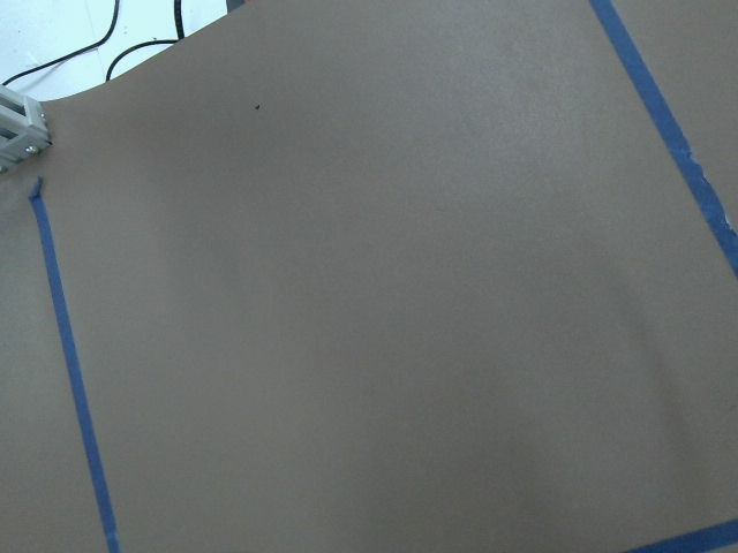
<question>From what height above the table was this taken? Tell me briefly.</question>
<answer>The camera is at 30.3cm.</answer>
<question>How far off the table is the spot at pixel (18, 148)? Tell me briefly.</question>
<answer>It's 1.9cm up.</answer>
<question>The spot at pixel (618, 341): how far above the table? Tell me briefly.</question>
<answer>Its height is 0.0cm.</answer>
